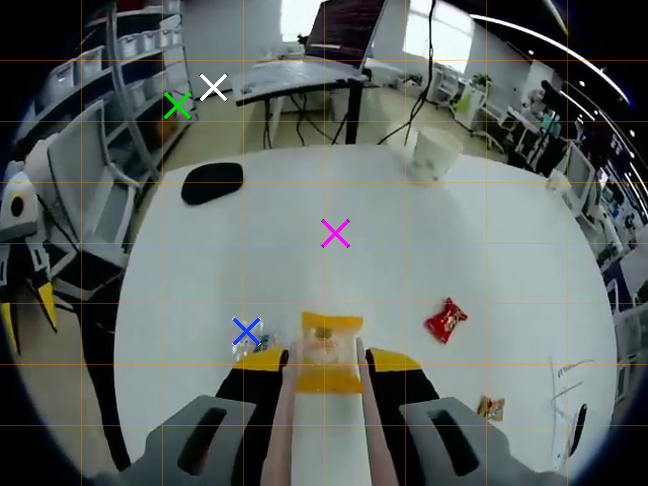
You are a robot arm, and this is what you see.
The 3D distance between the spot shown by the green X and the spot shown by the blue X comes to 3522 millimeters.
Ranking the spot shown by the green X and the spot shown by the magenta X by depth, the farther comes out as the spot shown by the green X.
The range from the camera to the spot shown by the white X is 2755 millimeters.
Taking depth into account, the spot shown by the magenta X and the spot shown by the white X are 4514 millimeters apart.
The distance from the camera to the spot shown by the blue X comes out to 176 millimeters.
